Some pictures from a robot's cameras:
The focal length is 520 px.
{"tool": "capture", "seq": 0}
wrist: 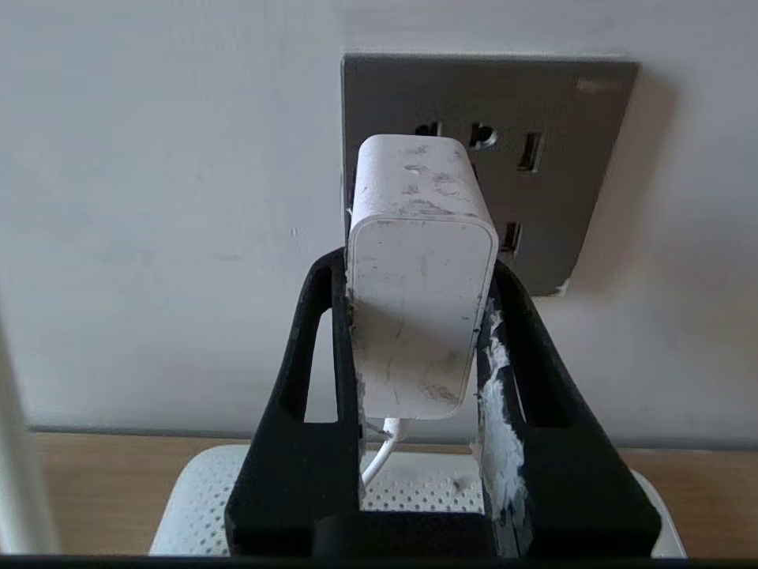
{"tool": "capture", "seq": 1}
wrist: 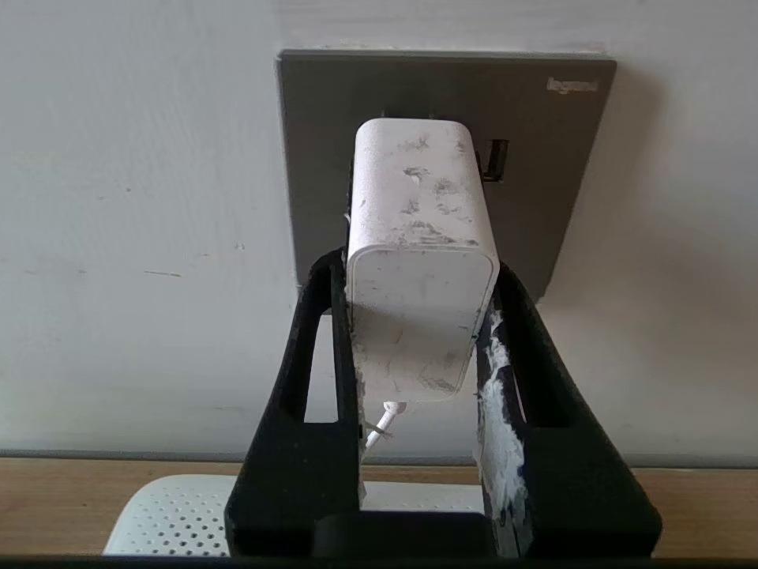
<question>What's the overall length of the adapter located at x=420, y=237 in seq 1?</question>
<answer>Roughly 7.3 cm.</answer>
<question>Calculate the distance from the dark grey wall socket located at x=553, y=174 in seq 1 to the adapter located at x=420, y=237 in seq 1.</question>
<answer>About 8.0 cm, straight-line.</answer>
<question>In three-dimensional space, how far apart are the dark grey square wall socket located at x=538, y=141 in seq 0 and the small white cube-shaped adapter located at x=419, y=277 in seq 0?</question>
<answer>It comes to 9.6 cm.</answer>
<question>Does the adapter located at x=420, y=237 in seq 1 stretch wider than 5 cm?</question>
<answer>No</answer>
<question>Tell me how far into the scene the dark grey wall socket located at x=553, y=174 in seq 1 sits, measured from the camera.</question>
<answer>About 16.1 cm.</answer>
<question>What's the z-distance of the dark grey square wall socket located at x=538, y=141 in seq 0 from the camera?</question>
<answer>17.7 cm, roughly.</answer>
